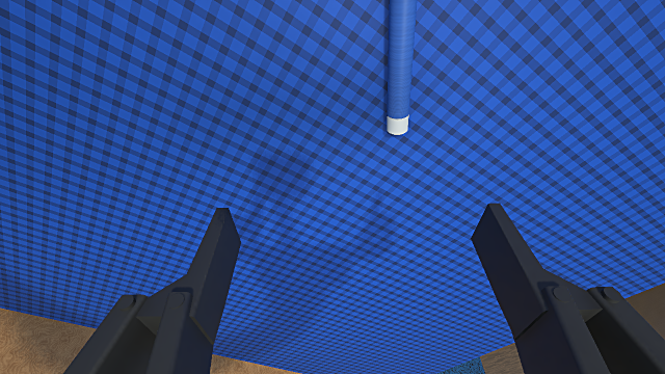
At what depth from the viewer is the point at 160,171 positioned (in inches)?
11.00

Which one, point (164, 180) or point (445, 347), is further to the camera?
point (445, 347)

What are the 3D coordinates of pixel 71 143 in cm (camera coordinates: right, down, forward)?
(-22.5, -3.7, 25.9)

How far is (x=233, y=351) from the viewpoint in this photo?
1.816 ft

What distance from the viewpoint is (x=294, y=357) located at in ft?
1.882

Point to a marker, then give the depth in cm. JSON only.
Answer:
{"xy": [400, 63], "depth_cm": 20.0}

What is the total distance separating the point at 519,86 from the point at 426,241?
0.610 feet

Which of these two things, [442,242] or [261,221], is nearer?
[261,221]

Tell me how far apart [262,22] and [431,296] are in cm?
39.6

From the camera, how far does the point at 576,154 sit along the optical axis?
268mm

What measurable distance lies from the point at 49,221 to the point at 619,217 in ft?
2.004

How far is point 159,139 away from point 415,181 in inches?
9.10

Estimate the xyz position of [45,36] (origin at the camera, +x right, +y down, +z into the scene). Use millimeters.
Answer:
(-194, -101, 203)

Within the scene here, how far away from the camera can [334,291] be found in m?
0.417

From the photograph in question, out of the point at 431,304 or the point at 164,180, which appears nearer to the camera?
the point at 164,180

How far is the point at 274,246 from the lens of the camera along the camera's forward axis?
0.352 metres

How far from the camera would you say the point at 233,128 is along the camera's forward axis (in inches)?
9.83

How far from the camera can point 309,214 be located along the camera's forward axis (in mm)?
317
